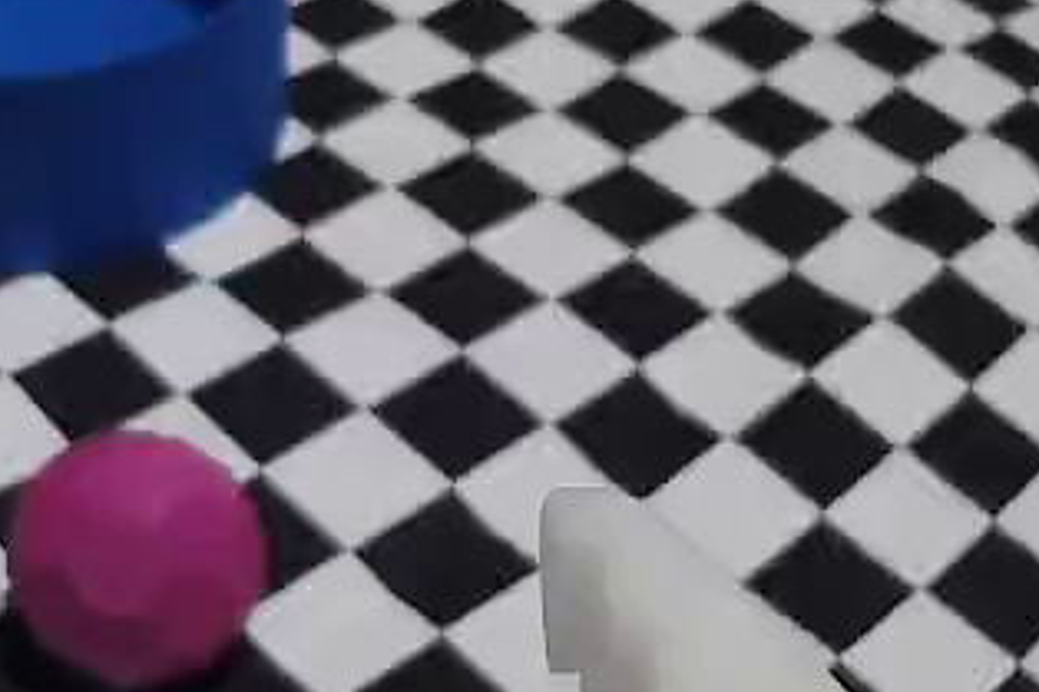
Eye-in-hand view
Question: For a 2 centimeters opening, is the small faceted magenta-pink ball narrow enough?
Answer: No

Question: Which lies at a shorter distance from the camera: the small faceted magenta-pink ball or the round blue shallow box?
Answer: The small faceted magenta-pink ball

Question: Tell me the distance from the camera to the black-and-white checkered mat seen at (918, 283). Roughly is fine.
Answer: Roughly 31 centimeters

